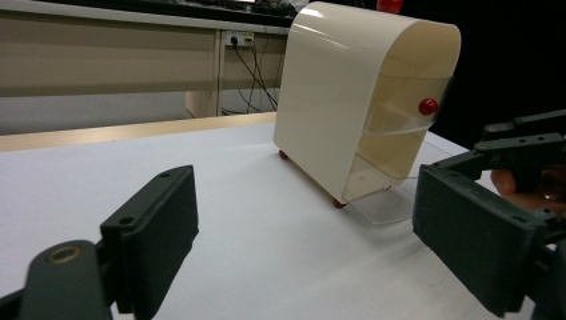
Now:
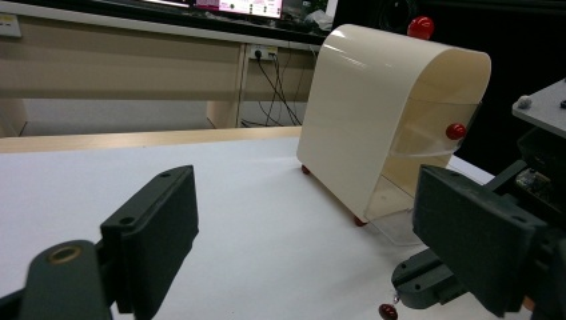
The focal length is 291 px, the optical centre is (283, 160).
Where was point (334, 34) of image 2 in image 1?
[303, 12]
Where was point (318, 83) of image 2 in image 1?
[290, 65]
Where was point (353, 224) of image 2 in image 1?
[332, 207]
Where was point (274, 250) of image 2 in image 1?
[252, 237]
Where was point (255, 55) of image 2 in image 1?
[231, 41]
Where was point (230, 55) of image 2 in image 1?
[205, 42]
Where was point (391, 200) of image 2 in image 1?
[369, 180]
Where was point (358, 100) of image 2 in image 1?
[330, 80]
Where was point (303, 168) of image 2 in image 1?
[281, 153]
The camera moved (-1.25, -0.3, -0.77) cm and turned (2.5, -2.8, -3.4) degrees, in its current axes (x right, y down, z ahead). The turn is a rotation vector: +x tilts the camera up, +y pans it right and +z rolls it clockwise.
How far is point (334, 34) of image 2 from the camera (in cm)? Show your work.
Same point in image 1: (303, 12)
Lens distortion: small
Without the rotation = (303, 12) rotated by (-2.5, 2.8, 3.4) degrees = (325, 29)
Disparity in x = 325 - 334 = -9 px, too small to triangulate
Depth by eye ≈ 36.0 cm
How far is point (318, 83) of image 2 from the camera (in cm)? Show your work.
Same point in image 1: (290, 65)
Lens distortion: small
Without the rotation = (290, 65) rotated by (-2.5, 2.8, 3.4) degrees = (309, 80)
Disparity in x = 309 - 318 = -9 px, too small to triangulate
Depth by eye ≈ 38.3 cm
